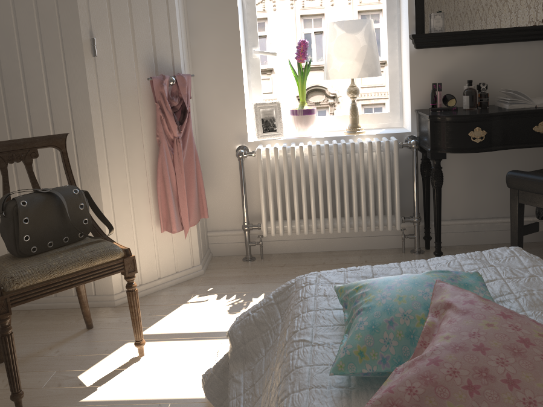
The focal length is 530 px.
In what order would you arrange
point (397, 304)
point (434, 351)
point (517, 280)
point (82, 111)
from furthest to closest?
point (82, 111) → point (517, 280) → point (397, 304) → point (434, 351)

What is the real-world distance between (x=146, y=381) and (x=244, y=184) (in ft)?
4.37

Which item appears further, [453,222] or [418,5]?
[453,222]

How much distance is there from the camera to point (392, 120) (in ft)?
10.8

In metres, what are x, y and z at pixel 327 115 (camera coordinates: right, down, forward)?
(0.35, -0.55, 3.31)

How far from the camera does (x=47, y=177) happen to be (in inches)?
101

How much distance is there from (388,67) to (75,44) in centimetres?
181

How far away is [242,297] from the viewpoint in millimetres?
2705

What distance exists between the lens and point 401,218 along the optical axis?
3.07 m

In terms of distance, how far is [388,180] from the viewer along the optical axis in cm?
297

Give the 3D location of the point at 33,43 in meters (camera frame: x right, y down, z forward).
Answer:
(-1.10, -0.74, 2.42)

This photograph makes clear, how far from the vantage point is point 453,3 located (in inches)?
112

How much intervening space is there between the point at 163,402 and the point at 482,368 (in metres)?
1.35

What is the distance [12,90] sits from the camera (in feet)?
8.13

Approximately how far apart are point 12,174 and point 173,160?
2.52 feet

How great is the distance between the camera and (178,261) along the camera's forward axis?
2933 millimetres

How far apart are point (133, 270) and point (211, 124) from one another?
48.1 inches

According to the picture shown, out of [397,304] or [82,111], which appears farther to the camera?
[82,111]

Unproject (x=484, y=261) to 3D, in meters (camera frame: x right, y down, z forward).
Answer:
(0.60, 0.16, 1.51)

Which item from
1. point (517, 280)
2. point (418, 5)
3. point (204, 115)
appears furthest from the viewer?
point (204, 115)

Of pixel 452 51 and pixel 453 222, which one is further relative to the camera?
pixel 453 222

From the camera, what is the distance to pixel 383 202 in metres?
3.17

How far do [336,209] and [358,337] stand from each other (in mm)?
1982
